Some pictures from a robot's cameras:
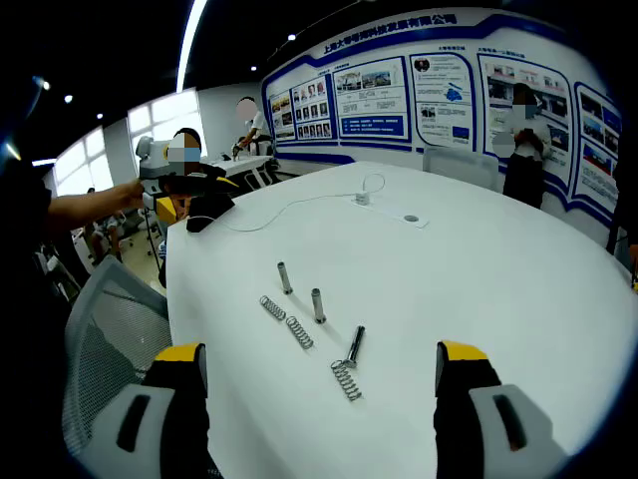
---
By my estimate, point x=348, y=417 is 166 millimeters from the camera.
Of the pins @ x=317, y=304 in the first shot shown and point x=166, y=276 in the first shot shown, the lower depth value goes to the pins @ x=317, y=304 in the first shot shown.
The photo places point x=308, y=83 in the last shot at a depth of 2681 millimeters.
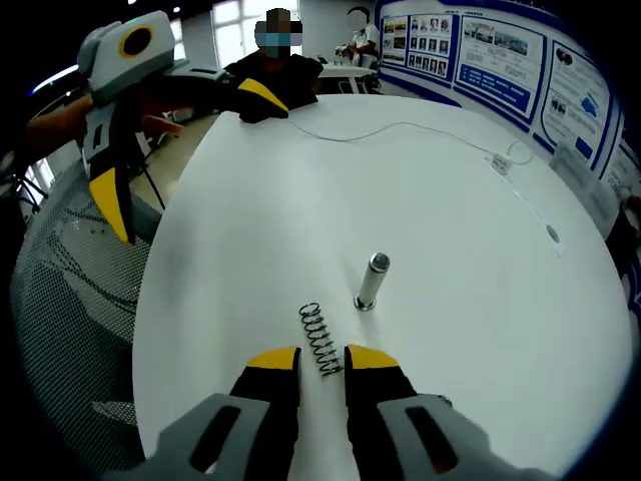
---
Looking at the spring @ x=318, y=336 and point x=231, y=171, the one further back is point x=231, y=171.
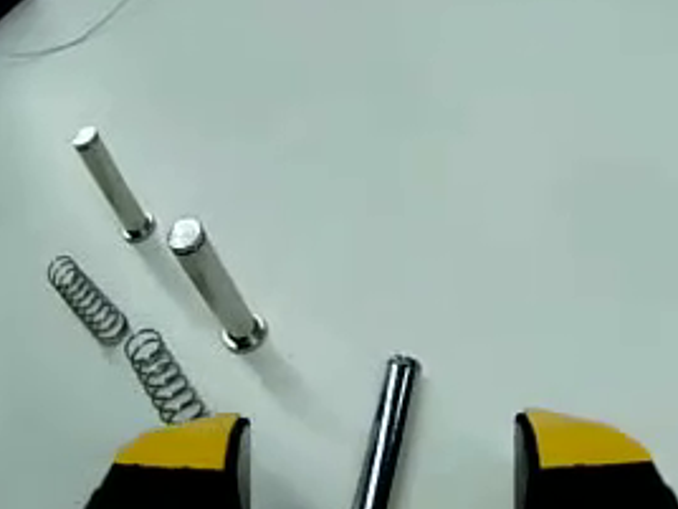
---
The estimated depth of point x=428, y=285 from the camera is 194 millimeters.
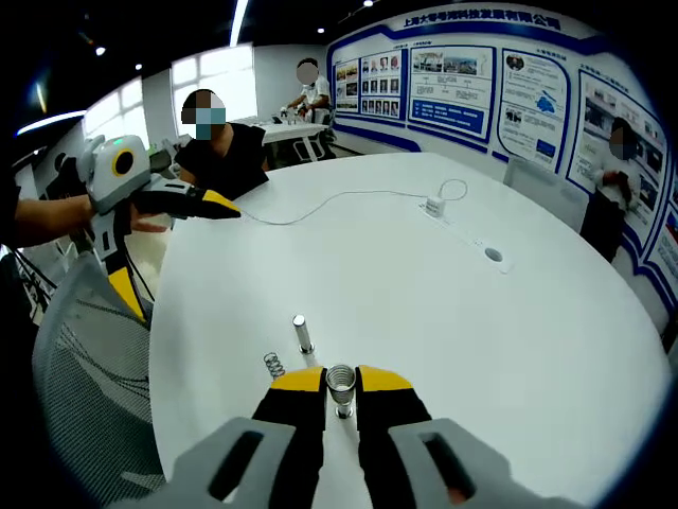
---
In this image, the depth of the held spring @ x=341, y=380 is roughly 111 millimeters.
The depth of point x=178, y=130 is 2832 millimeters.
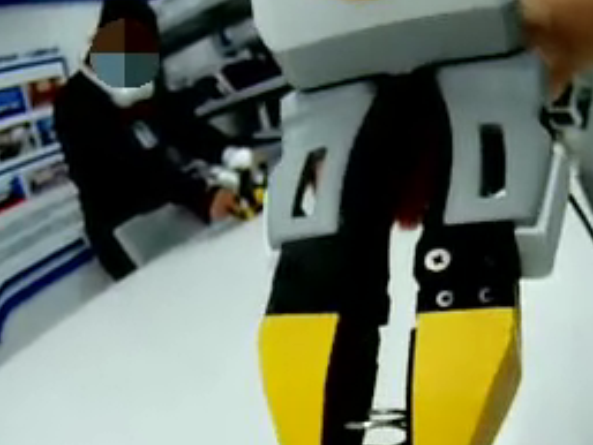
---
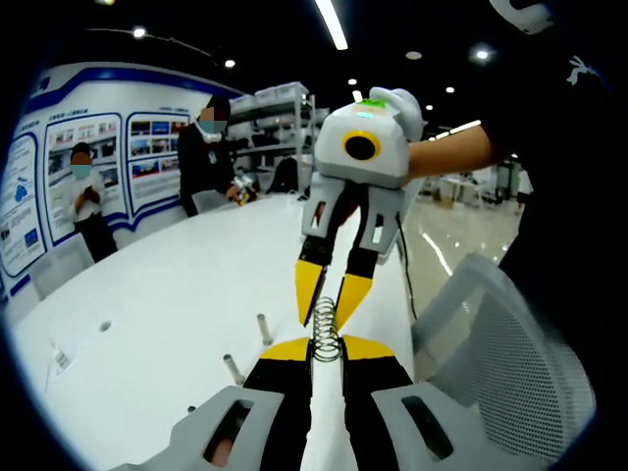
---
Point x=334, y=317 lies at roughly 140 millimeters from the camera.
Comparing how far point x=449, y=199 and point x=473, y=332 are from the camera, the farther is point x=449, y=199.
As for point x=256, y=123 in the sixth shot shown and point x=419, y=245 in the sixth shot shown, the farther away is point x=256, y=123 in the sixth shot shown.
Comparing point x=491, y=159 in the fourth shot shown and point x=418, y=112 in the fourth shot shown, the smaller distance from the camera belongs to point x=491, y=159 in the fourth shot shown.
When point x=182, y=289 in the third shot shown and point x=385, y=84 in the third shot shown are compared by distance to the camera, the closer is point x=182, y=289 in the third shot shown.
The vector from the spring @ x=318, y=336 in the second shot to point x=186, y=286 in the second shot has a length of 131 millimeters.
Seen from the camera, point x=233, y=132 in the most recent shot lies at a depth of 2784 millimeters.
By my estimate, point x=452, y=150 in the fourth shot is 2006 millimeters from the camera.
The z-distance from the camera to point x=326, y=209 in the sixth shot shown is 172 millimeters.
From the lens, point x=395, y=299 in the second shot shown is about 158 millimeters away.
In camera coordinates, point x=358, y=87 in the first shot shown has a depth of 2093 millimeters.
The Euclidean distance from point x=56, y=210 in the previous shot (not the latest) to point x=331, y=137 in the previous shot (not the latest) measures 2588 millimeters.
